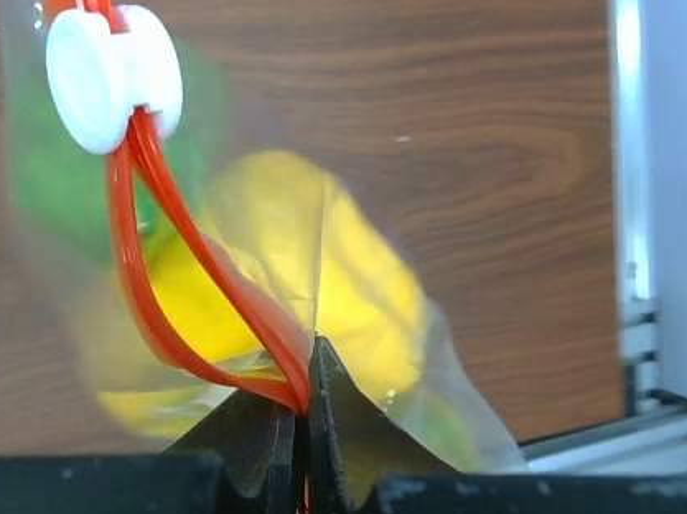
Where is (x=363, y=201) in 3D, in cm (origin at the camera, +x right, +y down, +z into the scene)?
(1.1, -3.3, 39.0)

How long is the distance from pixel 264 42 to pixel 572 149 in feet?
0.688

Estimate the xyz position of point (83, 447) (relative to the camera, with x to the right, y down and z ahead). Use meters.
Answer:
(-0.148, 0.108, 0.358)

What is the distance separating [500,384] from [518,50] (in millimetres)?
214

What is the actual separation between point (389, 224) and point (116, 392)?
18.8 centimetres

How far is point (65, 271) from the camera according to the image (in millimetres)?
345

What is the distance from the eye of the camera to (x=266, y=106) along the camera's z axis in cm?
36.6

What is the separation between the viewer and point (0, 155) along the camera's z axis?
328 mm

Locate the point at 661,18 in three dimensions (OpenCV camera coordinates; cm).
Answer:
(21.8, -16.3, 45.6)

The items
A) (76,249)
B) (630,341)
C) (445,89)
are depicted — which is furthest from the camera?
(630,341)

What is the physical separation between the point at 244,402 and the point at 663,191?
46.1 cm

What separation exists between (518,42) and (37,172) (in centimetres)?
29.3

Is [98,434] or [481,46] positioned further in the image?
[481,46]

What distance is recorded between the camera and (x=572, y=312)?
1.457 ft

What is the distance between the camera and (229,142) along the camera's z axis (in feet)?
1.183

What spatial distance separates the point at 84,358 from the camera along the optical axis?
1.157ft

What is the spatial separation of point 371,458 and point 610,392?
43.1 cm

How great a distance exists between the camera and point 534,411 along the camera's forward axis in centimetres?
44.5

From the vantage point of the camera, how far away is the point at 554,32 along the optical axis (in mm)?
416

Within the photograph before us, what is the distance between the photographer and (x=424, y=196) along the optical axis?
0.402 m

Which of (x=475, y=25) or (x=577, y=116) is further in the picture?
(x=577, y=116)

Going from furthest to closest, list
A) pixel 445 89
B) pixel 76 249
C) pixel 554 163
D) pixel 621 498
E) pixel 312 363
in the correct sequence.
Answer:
1. pixel 554 163
2. pixel 445 89
3. pixel 76 249
4. pixel 312 363
5. pixel 621 498

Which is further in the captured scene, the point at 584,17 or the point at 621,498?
the point at 584,17
